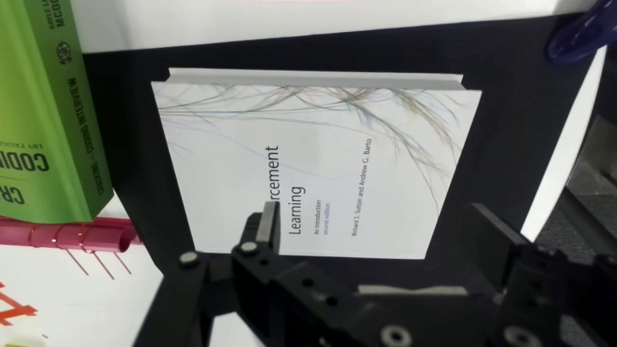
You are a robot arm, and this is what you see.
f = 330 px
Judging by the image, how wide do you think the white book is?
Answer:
approximately 236 mm
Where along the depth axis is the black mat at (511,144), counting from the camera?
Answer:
approximately 300 mm
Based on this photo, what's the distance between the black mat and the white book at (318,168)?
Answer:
approximately 179 mm
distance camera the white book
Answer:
approximately 278 mm
